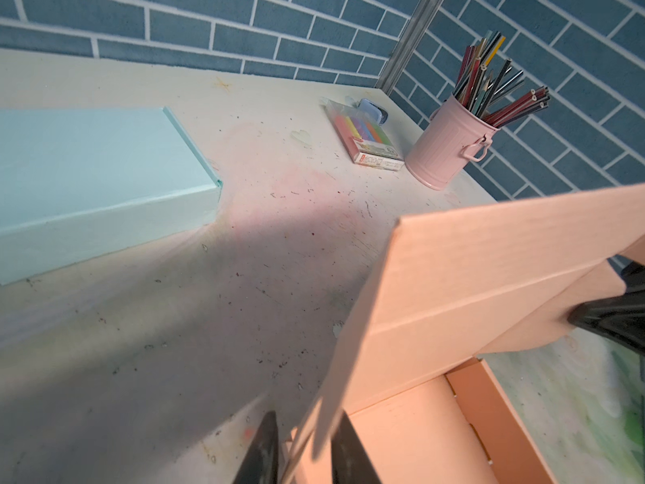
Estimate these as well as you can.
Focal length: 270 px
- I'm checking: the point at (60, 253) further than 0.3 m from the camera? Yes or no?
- no
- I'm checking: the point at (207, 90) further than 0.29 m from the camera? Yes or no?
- yes
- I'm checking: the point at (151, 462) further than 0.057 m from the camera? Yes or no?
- yes
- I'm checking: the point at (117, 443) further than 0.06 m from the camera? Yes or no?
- yes
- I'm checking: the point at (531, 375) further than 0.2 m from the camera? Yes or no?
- yes
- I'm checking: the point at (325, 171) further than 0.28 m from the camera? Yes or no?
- yes
